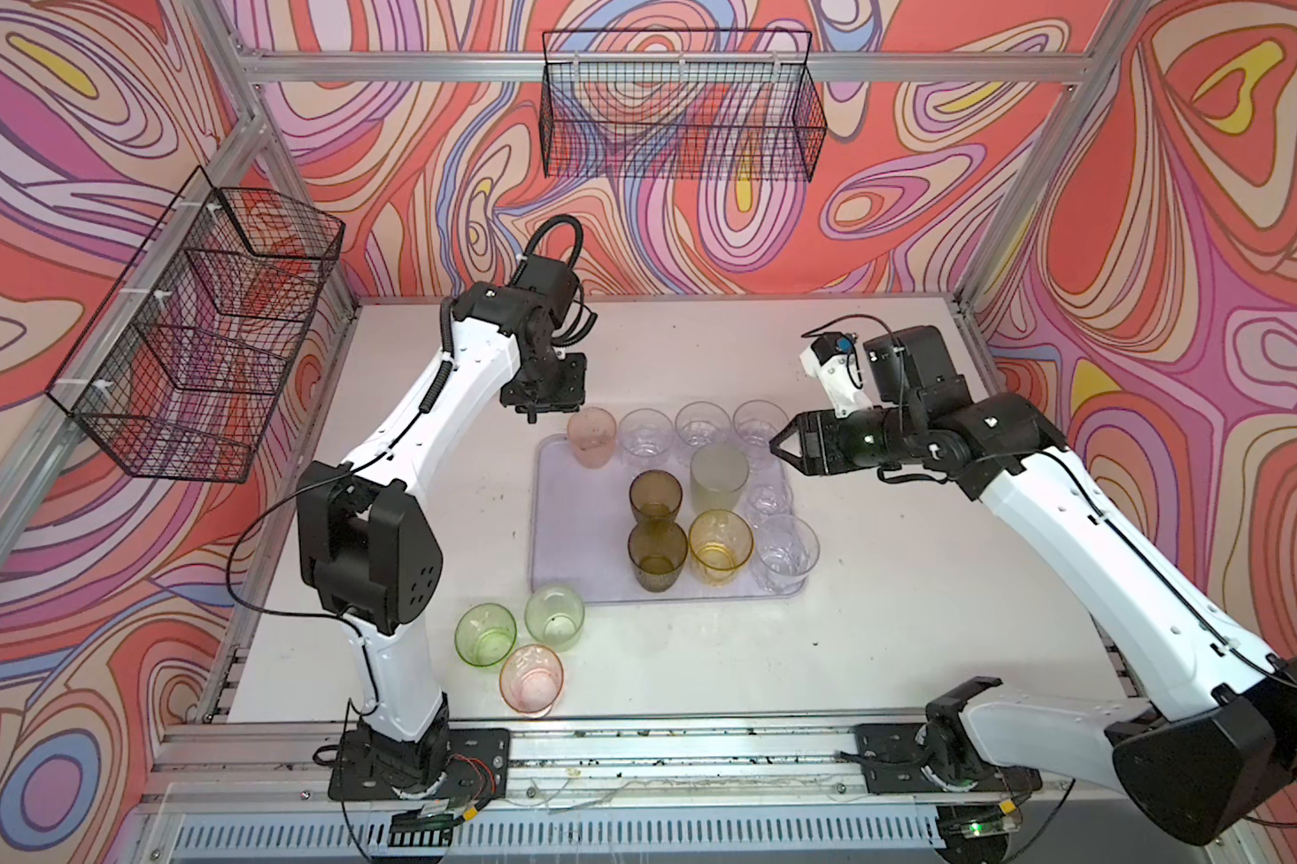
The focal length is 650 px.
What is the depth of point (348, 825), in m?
0.698
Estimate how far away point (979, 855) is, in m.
0.710
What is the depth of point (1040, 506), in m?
0.475
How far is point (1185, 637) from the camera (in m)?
0.412
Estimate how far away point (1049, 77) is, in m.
0.917
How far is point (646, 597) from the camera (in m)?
0.868
